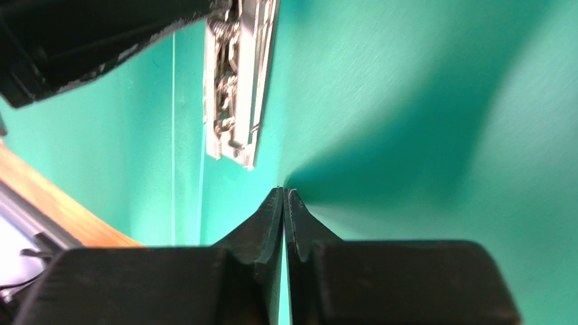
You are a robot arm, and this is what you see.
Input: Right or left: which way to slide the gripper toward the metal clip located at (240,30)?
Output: left
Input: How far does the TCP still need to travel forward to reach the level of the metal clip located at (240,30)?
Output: 1.7in
